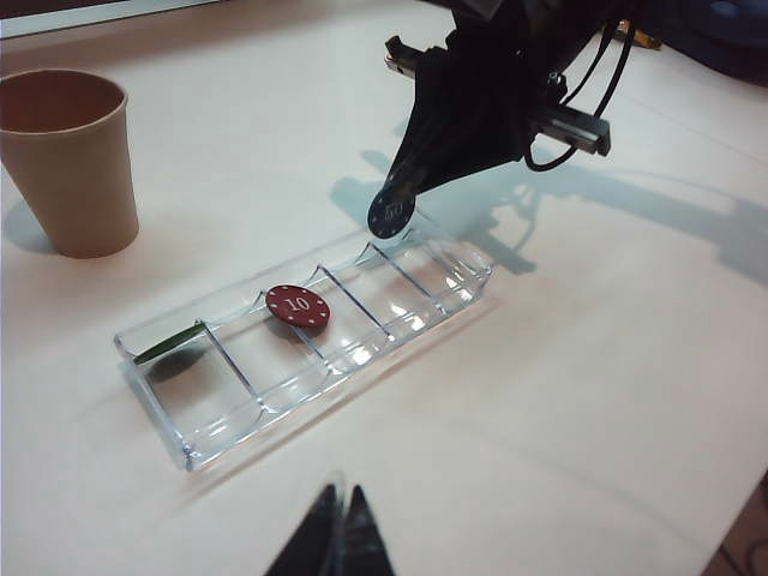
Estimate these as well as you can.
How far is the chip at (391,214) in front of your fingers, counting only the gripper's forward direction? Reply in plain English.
Looking down the gripper's axis, the fingertips are behind the chip at (391,214) by 26.4 cm.
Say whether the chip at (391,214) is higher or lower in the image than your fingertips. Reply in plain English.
The chip at (391,214) is higher in the image.
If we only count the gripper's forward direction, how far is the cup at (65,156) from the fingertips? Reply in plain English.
The along-axis distance from the fingertips to the cup at (65,156) works out to 21.6 cm.
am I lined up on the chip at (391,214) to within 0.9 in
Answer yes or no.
No.
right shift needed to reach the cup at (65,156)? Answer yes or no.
No.
